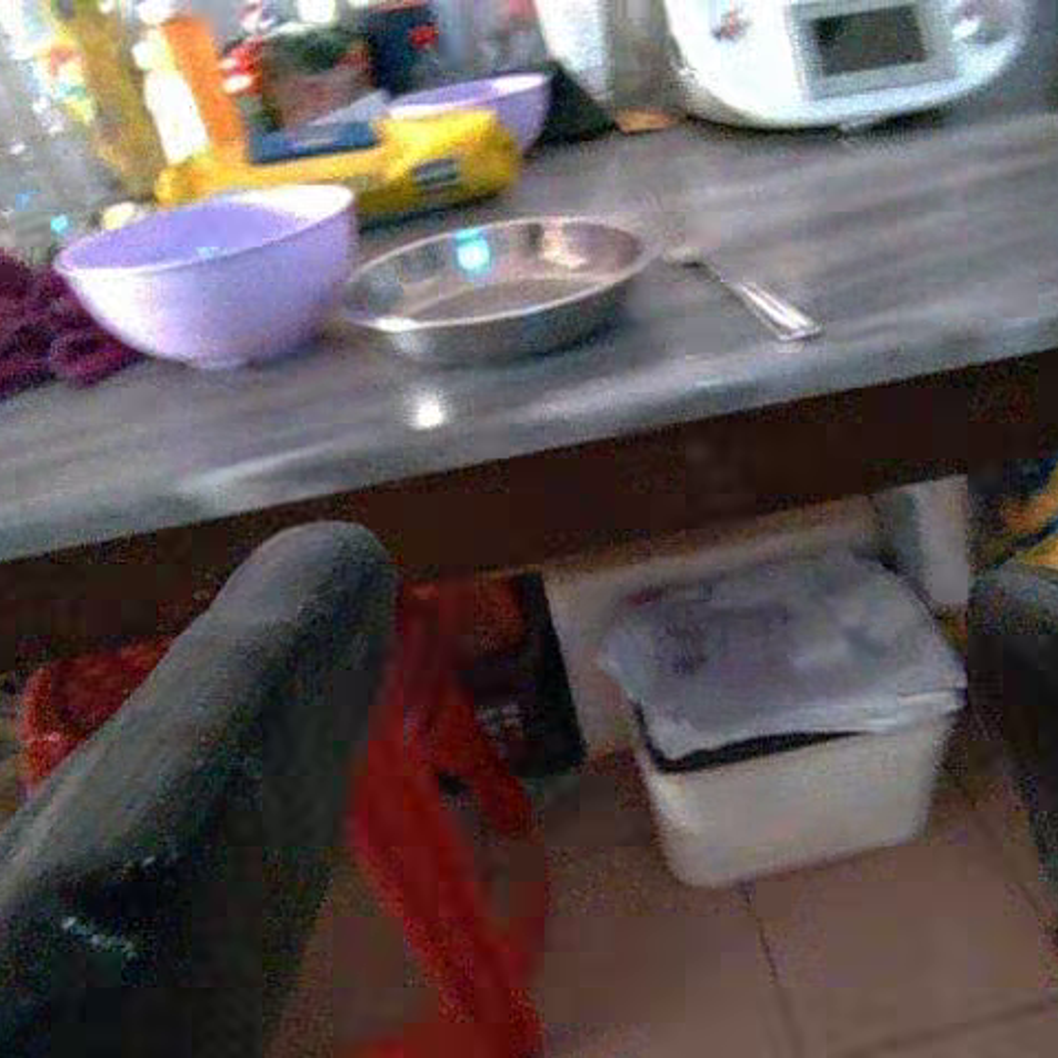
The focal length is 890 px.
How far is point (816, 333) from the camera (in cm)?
35.3
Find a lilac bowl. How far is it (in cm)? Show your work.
Position in the image: (225, 281)
Opposite edges: (91, 312), (354, 252)
Apparent size = √((354 − 91)² + (312 − 252)²) = 270 px
Real size ≈ 12.0 cm
Distance = focal length × real size / apparent size = 890 × 12.0 / 270 = 39.6 cm
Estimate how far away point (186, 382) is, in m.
0.410
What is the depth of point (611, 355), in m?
0.362
